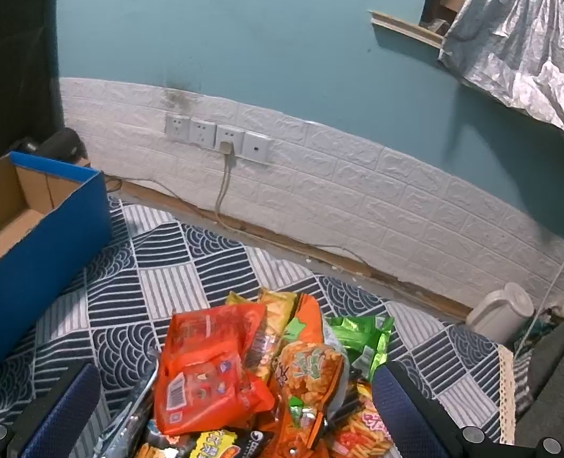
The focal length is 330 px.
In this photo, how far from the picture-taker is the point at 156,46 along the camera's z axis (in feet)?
2.56

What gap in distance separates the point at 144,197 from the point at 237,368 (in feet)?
3.21

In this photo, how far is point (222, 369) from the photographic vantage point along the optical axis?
0.805 feet

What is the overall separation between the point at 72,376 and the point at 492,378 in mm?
490

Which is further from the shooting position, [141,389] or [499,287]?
[499,287]

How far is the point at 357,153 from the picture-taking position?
813mm

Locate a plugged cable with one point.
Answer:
(222, 142)

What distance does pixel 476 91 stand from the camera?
62.0 centimetres

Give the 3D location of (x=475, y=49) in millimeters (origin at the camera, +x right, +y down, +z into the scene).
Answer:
(412, -384, 519)

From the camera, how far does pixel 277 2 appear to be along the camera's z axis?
64.3 centimetres

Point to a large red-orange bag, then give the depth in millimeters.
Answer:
(206, 381), 239 millimeters

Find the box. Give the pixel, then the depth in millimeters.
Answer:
(1, 259), 221 millimeters

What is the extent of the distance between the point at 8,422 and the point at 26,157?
0.38 metres

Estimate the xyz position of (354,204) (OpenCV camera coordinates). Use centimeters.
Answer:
(20.0, -7.2, 89.6)

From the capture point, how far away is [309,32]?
0.67 meters

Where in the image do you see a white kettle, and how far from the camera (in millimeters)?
(500,312), 723 millimeters

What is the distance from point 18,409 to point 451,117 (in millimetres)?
922

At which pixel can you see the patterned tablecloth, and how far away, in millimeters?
[176,291], 376 millimeters

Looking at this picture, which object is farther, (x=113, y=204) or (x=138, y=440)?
(x=113, y=204)

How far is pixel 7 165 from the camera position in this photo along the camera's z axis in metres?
0.39

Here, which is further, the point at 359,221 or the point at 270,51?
the point at 359,221

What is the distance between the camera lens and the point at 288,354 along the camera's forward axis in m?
0.24
